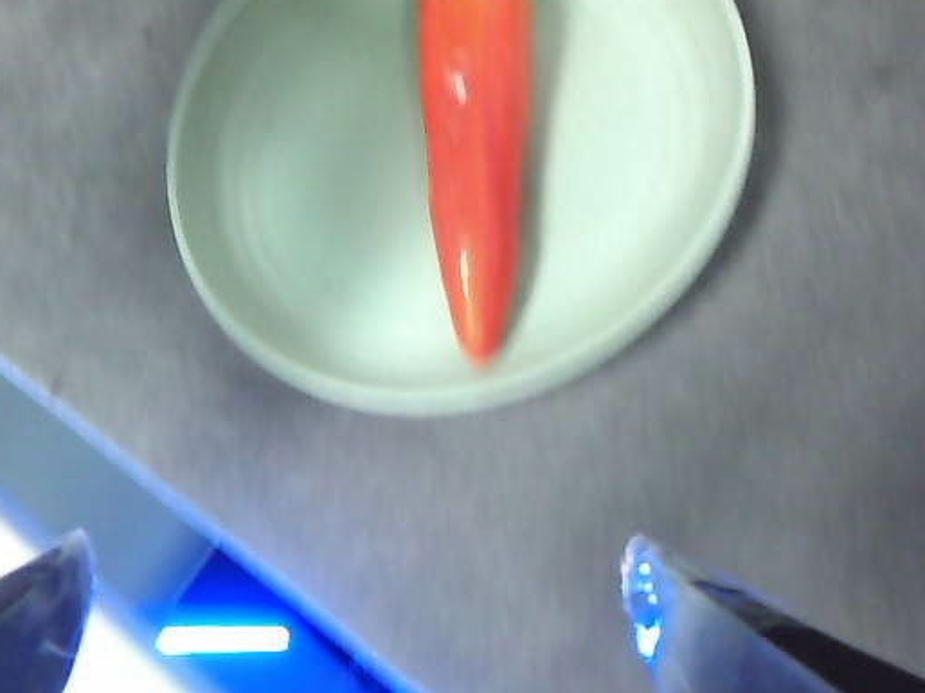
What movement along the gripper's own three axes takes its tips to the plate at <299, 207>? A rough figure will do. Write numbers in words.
left twenty-four millimetres; up thirty millimetres; forward two hundred four millimetres
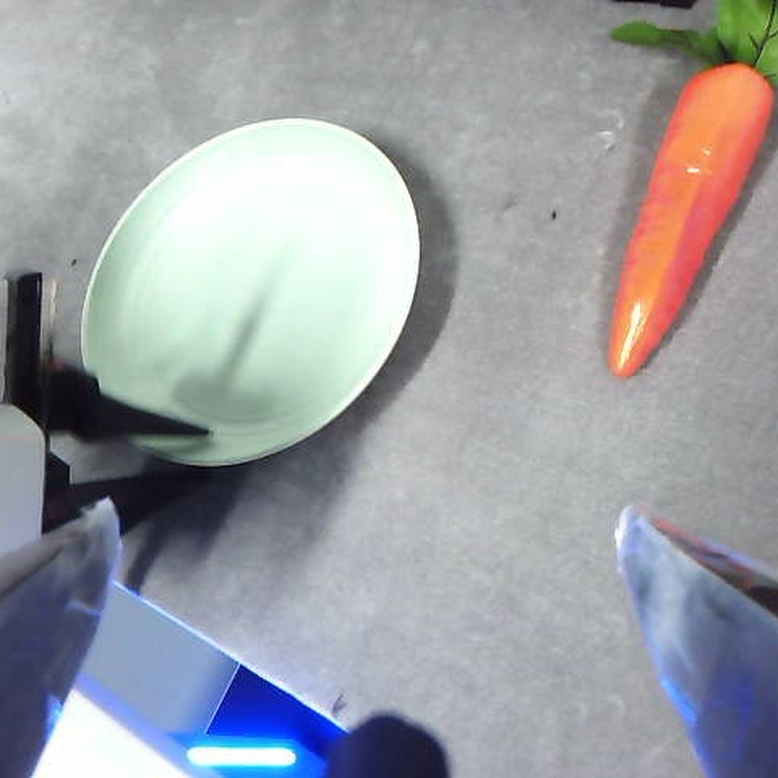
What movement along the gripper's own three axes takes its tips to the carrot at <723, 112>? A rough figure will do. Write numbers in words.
right one hundred forty-five millimetres; up sixty-eight millimetres; forward two hundred ten millimetres
